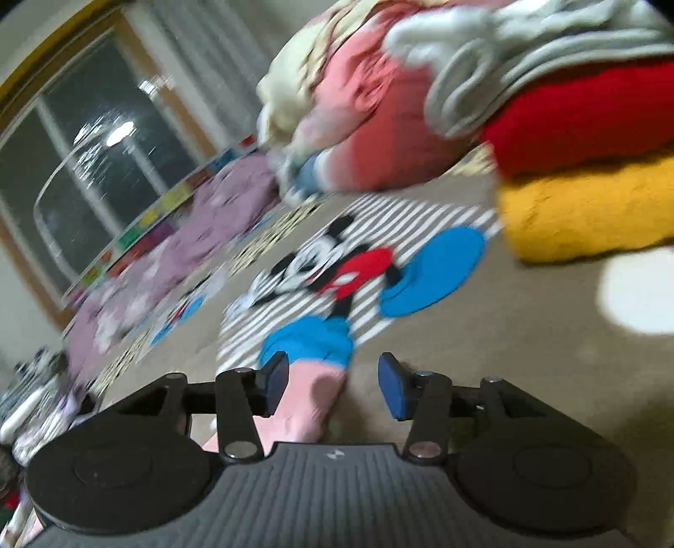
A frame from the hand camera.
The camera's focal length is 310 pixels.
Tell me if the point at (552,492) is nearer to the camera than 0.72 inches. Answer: no
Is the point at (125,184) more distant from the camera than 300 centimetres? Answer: no
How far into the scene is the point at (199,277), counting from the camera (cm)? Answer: About 96.0 centimetres from the camera.
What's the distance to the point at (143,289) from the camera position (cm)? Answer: Around 127.6 centimetres.
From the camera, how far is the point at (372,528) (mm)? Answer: About 37 millimetres from the camera.
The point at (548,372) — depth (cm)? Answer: Its depth is about 9.6 centimetres.
